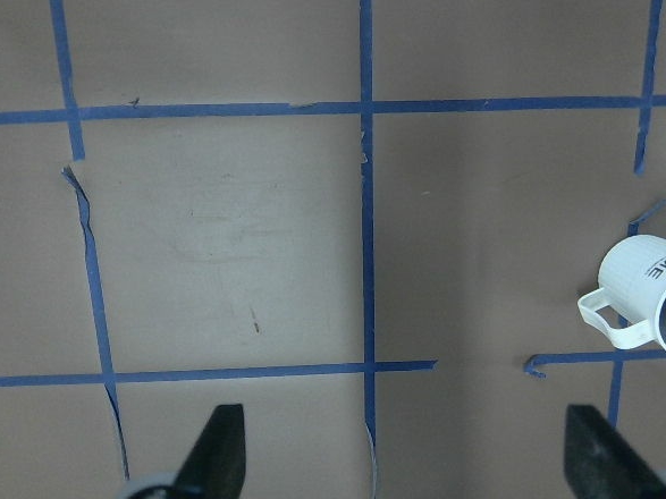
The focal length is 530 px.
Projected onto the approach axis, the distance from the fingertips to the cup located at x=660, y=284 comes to 236 millimeters.
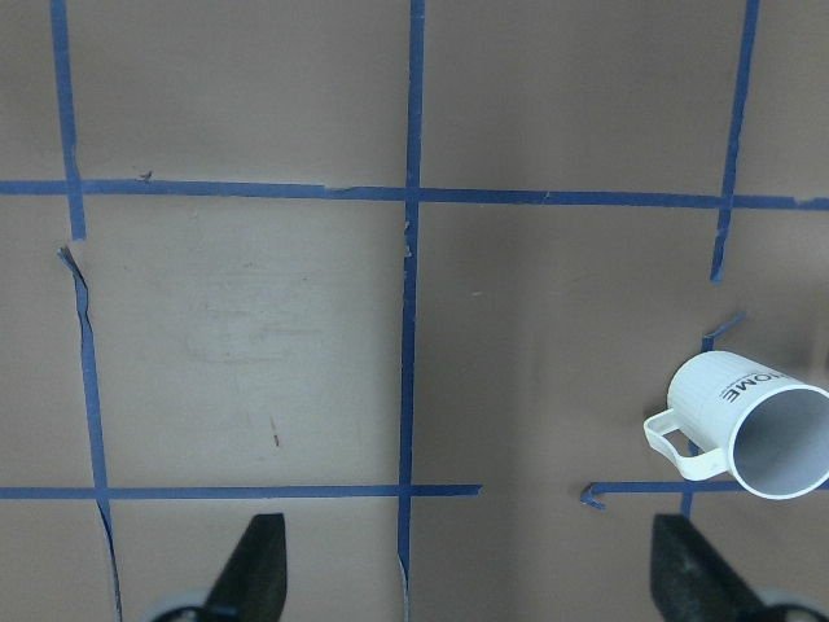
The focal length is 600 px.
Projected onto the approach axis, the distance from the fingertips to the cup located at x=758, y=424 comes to 300 millimeters.
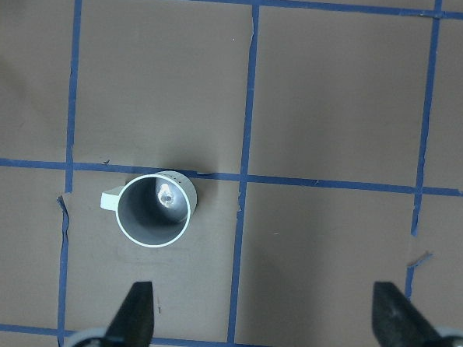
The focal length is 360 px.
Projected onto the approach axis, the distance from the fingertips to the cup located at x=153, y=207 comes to 334 millimeters.
